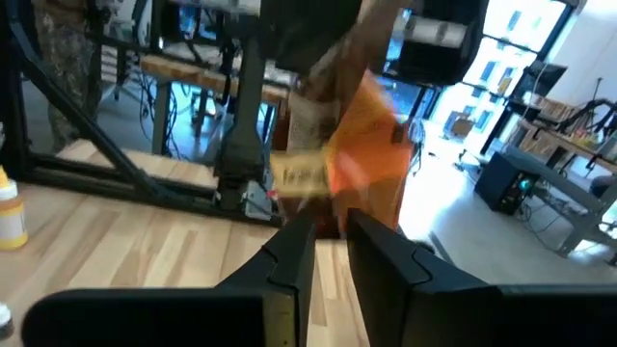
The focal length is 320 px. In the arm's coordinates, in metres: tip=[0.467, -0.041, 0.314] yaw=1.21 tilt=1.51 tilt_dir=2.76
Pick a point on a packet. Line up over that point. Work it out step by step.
Packet: pixel (352, 153)
Spot straight below the gripper: (337, 224)
Error right in the image ≈ -0.002 m
Error up in the image ≈ 0.003 m
Image right, in the arm's axes = (cos(yaw), sin(yaw)) = (cos(1.21), sin(1.21)) = (0.353, 0.936)
Image up, in the arm's axes = (-sin(yaw), cos(yaw)) = (-0.936, 0.353)
Move = error right · image right + error up · image up = -0.002 · (0.353, 0.936) + 0.003 · (-0.936, 0.353) = (-0.004, -0.001) m
Target = tip + move = (0.467, -0.041) + (-0.004, -0.001) = (0.463, -0.042) m
Length of the move = √((-0.004)² + (-0.001)²) = 0.004 m
Lined up before moving (within 0.02 m)? 0.004 < 0.02, so yes
